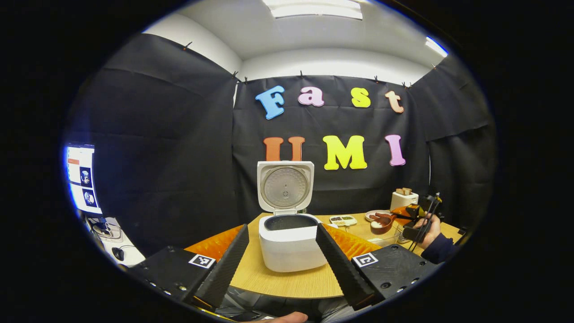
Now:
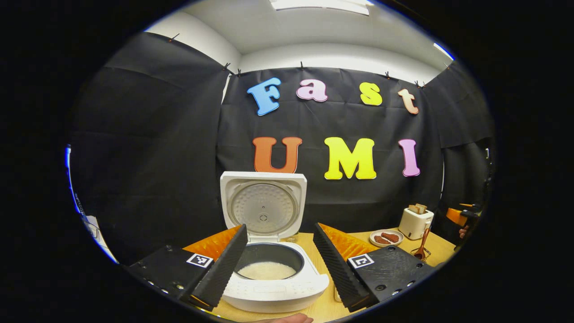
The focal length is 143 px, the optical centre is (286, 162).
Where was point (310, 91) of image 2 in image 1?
[309, 97]
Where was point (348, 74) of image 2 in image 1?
[341, 81]
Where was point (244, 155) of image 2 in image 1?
[257, 153]
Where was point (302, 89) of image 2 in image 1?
[303, 95]
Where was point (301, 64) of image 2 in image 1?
[301, 73]
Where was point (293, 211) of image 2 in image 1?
[306, 188]
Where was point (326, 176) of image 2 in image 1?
[326, 167]
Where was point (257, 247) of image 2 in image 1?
[281, 218]
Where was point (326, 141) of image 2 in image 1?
[324, 139]
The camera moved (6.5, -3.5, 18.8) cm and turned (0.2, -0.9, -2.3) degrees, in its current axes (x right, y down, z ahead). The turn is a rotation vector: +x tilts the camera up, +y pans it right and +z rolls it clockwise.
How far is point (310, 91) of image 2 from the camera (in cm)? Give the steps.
Match in image 1: (309, 97)
Lens distortion: too large to triangulate
Estimated depth ≈ 89.6 cm
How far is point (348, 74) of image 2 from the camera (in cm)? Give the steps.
Match in image 1: (341, 81)
Lens distortion: too large to triangulate
Estimated depth ≈ 85.2 cm
